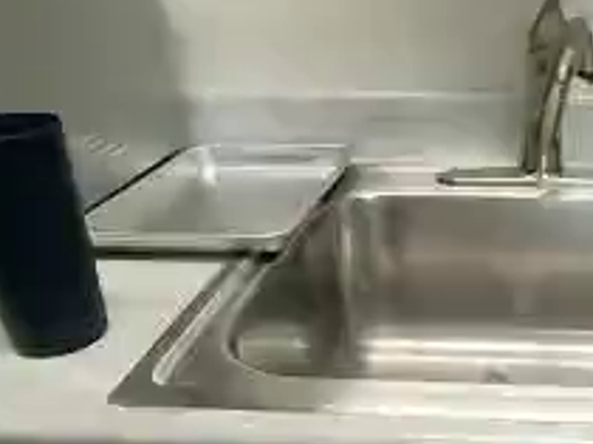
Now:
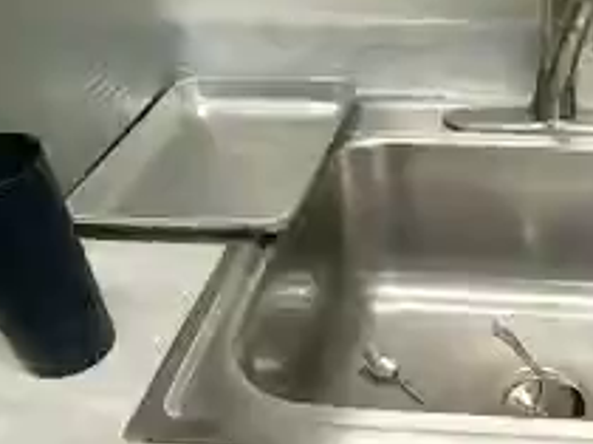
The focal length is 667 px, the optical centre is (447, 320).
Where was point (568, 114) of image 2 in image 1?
[555, 169]
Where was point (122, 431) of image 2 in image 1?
[107, 396]
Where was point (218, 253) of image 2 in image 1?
[215, 268]
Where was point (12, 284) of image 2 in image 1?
[15, 242]
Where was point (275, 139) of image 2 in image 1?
[278, 189]
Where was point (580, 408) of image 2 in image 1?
out of view
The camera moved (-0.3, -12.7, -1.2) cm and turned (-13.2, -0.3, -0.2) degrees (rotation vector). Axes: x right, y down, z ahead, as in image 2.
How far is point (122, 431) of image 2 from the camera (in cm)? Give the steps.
Match in image 1: (107, 396)
Lens distortion: small
With the camera's turn undone = (107, 396) rotated by (13.2, 0.3, 0.2) degrees = (111, 240)
Shift in y = 240 − 431 = -191 px
Pixels from centre = 240 − 320 = -80 px
Depth = (focal length × move down − pixels from centre × move ahead) / shift = (667 × (-12.7) − (-80) × (-1.2)) / (-191) = (-8470.9 − 96) / (-191) = -8566.9 / (-191) = 44.9 cm
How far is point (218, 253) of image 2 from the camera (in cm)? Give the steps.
Match in image 1: (215, 268)
Lens distortion: small
With the camera's turn undone = (215, 268) rotated by (13.2, 0.3, 0.2) degrees = (209, 107)
Shift in y = 107 − 253 = -146 px
Pixels from centre = 107 − 320 = -213 px
Depth = (focal length × move down − pixels from centre × move ahead) / shift = (667 × (-12.7) − (-213) × (-1.2)) / (-146) = (-8470.9 − 255.6) / (-146) = -8726.5 / (-146) = 59.8 cm
